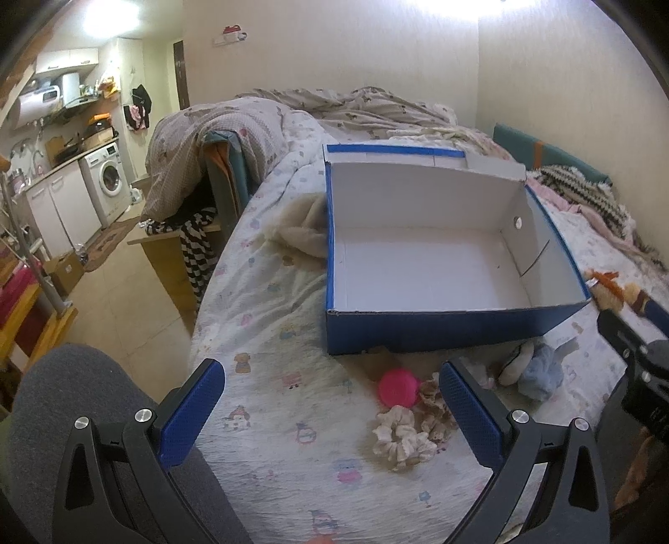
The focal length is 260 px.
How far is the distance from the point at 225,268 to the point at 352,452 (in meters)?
0.335

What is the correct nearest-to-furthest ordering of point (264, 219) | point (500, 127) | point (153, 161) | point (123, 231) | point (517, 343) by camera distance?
1. point (517, 343)
2. point (264, 219)
3. point (153, 161)
4. point (500, 127)
5. point (123, 231)

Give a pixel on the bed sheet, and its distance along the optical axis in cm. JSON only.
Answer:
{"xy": [267, 327], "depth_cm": 32.7}

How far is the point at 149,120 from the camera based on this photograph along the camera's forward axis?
2141mm

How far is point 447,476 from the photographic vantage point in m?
0.178

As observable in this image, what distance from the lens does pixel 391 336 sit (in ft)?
0.826

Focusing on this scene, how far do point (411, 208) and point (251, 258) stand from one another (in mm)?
274

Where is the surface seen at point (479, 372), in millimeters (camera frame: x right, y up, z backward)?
(177, -105, -260)

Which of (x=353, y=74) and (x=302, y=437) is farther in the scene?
(x=353, y=74)

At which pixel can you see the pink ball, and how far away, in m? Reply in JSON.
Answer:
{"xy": [397, 386], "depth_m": 0.241}

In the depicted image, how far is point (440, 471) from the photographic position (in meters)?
0.184

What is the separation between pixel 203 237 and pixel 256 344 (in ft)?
1.740

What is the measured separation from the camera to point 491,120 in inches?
52.63

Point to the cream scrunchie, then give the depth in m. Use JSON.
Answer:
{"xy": [401, 437], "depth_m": 0.211}

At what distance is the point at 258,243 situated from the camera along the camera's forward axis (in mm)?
446

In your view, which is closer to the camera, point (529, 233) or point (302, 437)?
point (302, 437)

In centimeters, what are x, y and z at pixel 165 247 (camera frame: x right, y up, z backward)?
(-55.9, 12.5, -73.3)

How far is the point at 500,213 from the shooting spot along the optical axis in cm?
38.5

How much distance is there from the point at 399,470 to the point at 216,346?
25.2cm

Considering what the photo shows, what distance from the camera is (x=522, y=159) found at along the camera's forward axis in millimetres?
1075
